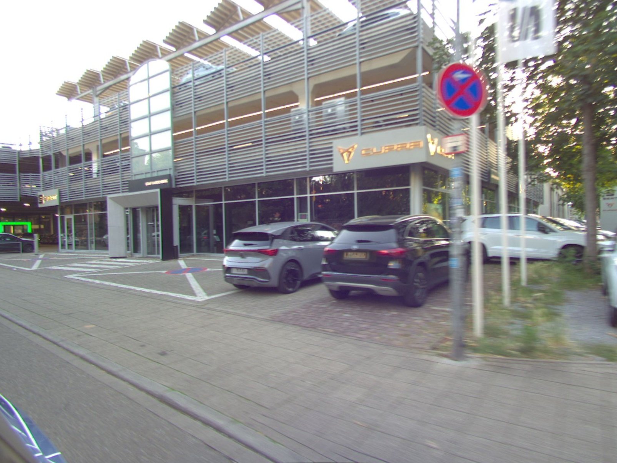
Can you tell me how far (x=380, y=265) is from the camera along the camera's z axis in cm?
635

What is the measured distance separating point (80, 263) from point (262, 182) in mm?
10412

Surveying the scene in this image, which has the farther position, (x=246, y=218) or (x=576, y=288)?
(x=246, y=218)

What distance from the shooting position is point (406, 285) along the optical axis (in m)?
6.27

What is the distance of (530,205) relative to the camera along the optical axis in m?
32.5

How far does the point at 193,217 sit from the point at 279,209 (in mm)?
19002

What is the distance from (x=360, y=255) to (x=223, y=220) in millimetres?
11970

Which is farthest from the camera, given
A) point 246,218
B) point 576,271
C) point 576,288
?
point 246,218

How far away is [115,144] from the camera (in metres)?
24.2

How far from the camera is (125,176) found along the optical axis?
68.6ft

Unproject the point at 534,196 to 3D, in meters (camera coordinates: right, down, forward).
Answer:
(20.82, -3.17, 34.51)

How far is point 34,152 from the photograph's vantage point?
32767 mm

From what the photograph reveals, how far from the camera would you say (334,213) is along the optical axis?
33.1 metres

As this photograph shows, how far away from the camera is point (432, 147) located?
11.3m

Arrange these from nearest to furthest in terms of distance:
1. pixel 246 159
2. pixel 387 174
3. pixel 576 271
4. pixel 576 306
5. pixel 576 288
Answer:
pixel 576 306, pixel 576 288, pixel 576 271, pixel 387 174, pixel 246 159

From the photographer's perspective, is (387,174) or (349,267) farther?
(387,174)

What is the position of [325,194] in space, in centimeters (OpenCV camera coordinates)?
(63, -133, 1422)

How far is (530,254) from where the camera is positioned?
35.9ft

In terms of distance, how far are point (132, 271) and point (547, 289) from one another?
13.7 metres

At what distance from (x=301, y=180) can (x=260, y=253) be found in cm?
727

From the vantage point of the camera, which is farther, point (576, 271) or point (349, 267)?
point (576, 271)

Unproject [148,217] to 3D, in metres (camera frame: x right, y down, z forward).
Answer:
(-8.50, -0.75, 20.93)

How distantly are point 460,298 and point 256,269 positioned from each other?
4.17m
